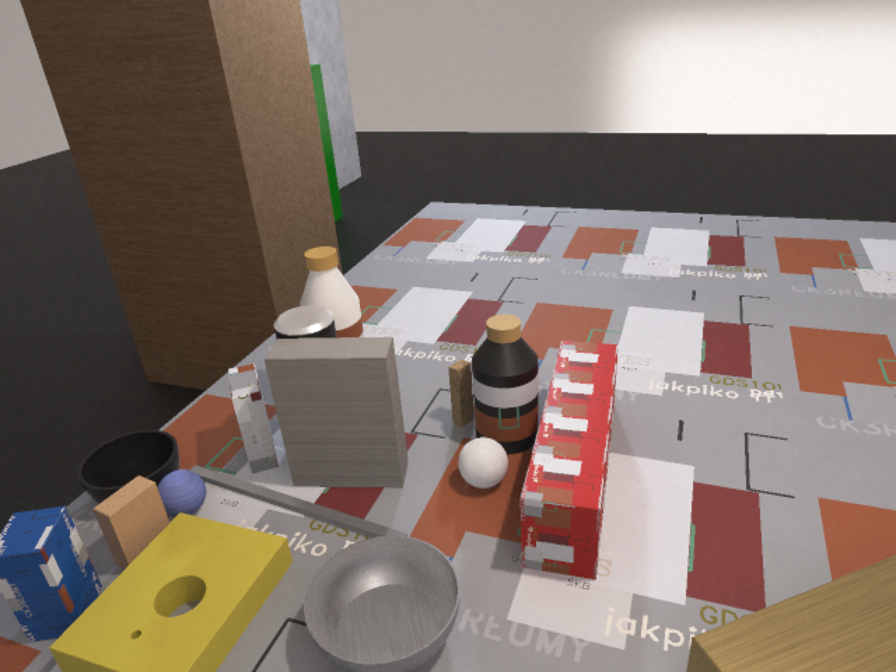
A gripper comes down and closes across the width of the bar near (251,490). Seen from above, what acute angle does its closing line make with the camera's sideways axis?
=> 62 deg
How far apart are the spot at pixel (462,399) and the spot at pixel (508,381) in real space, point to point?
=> 7.9 cm
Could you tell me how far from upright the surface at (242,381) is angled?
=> 90 deg
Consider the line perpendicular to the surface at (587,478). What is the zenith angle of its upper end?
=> 0 deg
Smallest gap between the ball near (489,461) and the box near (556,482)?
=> 2.7 cm
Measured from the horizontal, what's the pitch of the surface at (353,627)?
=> 0 deg
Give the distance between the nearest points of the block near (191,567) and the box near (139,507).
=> 0.9 cm
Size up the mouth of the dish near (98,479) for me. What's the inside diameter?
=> 7.6 cm
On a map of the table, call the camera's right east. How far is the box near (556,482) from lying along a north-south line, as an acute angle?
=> 18 deg
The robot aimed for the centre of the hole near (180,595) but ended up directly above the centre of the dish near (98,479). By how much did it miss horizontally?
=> 17.4 cm
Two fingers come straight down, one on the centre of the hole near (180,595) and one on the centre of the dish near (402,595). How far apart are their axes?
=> 14.4 cm
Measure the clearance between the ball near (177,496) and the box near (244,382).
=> 4.3 cm
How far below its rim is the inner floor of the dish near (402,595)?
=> 3.2 cm
